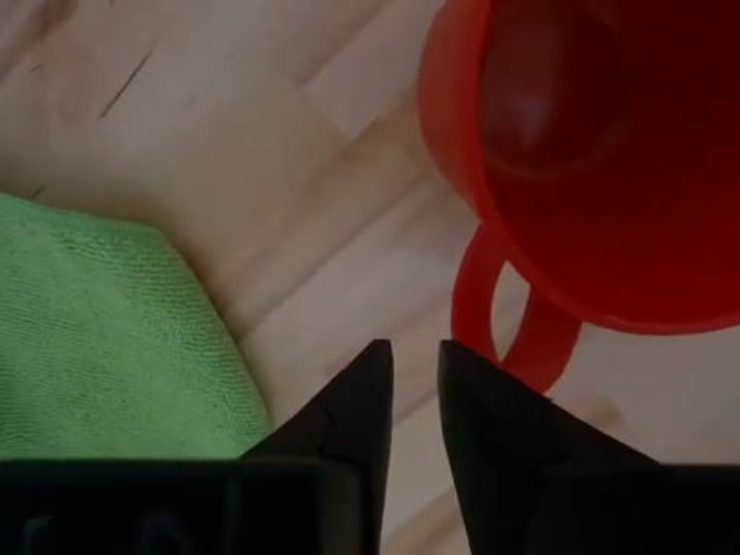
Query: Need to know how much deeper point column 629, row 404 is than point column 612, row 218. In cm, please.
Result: 6.9
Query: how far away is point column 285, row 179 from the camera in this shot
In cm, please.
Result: 16.9
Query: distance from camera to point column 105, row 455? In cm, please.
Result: 19.2
